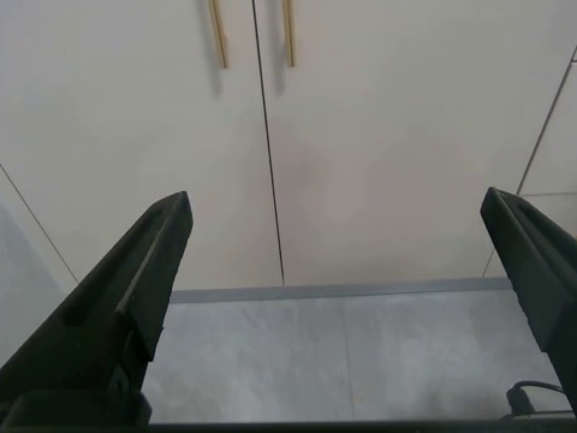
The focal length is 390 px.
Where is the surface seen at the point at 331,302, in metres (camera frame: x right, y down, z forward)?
(0.092, 0.186, 0.841)

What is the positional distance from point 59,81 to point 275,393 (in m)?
0.592

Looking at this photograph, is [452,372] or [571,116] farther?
[452,372]

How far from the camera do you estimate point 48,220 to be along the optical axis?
25.23 inches

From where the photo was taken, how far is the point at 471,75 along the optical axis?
1.586 ft

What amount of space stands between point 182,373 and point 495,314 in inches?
25.50

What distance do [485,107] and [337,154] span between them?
0.210m

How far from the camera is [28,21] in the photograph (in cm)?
44.9

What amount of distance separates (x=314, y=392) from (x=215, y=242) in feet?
1.068

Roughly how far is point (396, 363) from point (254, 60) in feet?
1.931

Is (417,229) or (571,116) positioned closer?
(571,116)

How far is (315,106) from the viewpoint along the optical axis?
1.678 feet

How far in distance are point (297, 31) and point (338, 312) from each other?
56.5cm

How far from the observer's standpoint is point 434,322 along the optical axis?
31.00 inches

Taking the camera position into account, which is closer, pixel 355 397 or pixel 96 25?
pixel 96 25

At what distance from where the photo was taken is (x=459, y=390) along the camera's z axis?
68.4 cm

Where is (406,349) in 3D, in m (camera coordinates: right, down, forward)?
(0.233, 0.261, 0.750)

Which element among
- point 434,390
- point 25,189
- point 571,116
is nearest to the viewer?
point 571,116

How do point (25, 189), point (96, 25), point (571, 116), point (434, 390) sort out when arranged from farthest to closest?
point (434, 390) > point (25, 189) > point (571, 116) > point (96, 25)

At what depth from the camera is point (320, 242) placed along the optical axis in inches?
26.62

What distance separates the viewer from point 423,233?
0.665 meters

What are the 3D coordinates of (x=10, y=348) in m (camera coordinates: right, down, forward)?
(-0.446, 0.211, 0.638)

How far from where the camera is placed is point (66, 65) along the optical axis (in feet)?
1.575
